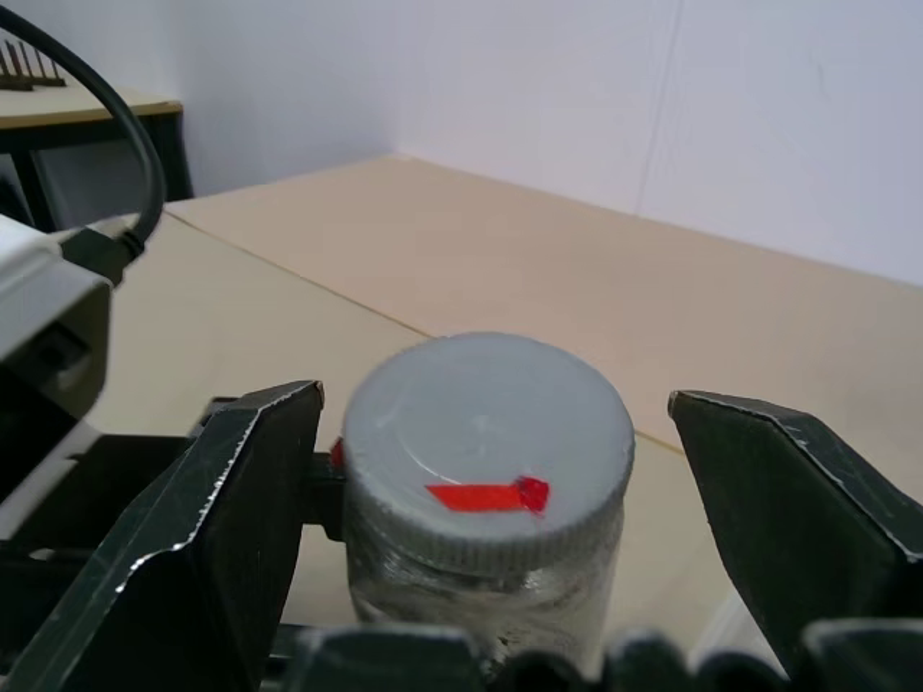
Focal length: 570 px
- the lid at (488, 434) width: 4.3 centimetres
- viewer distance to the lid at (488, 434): 8.1 centimetres
